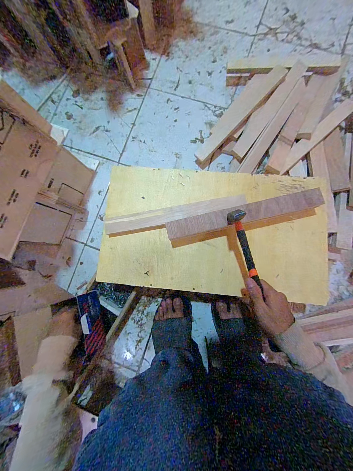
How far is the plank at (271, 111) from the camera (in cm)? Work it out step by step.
Edge pixels: (302, 62), (233, 156)
Real size ≈ 34.7 cm
Size in the image = sqrt((302 - 233)^2 + (156 - 62)^2) = 117 px
Focal length ≈ 170 px
Depth = focal length * real size / size in the image = 170 * 34.7 / 117 = 50.4 cm
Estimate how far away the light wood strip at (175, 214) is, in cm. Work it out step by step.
Edge pixels: (104, 228), (246, 202)
Real size ≈ 35.0 cm
Size in the image = sqrt((246 - 104)^2 + (228 - 202)^2) = 144 px
Depth = focal length * real size / size in the image = 170 * 35.0 / 144 = 41.3 cm
